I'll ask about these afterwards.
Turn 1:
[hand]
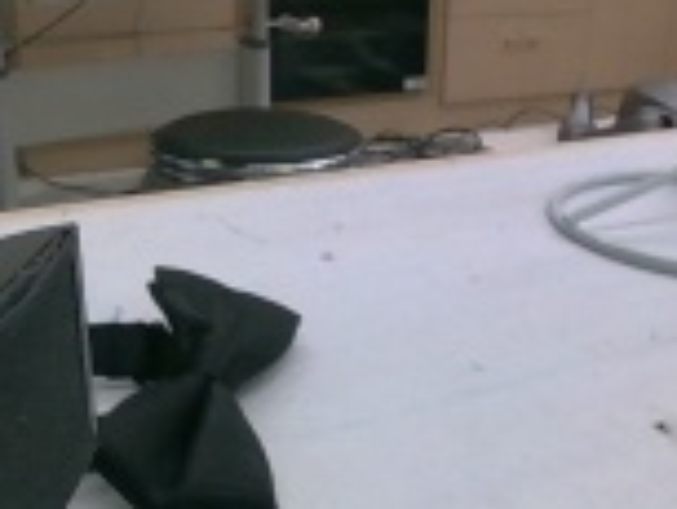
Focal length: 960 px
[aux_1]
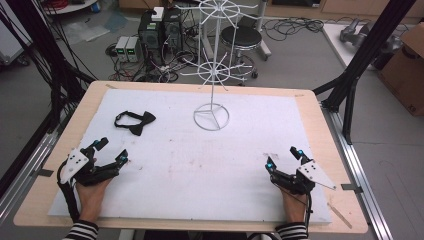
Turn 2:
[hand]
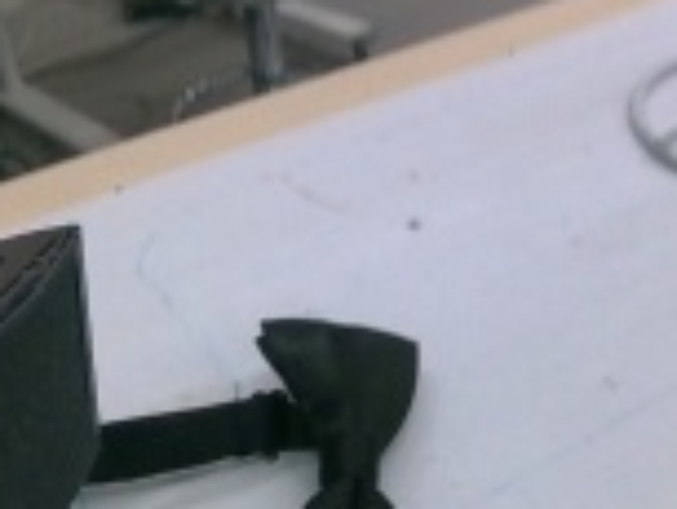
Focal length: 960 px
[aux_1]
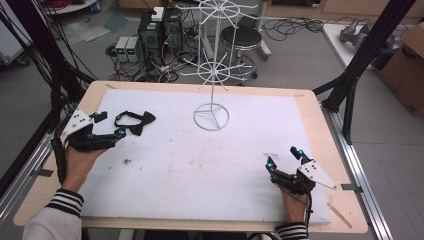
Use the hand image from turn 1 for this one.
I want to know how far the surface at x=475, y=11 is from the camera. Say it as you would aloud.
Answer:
two hundred ninety-five centimetres
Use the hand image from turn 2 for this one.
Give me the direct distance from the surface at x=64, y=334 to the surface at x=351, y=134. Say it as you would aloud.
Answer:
thirty-three centimetres
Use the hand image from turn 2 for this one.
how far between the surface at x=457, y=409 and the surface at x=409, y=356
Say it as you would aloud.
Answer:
two centimetres
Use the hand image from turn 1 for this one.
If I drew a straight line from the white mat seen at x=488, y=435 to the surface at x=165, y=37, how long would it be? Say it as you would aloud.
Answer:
one hundred eighty-eight centimetres
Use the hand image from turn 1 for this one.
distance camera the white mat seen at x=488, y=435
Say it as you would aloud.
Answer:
twenty-six centimetres
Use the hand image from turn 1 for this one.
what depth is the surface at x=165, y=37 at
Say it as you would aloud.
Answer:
two hundred two centimetres
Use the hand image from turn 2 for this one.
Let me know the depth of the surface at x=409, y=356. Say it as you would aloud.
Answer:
twenty-eight centimetres
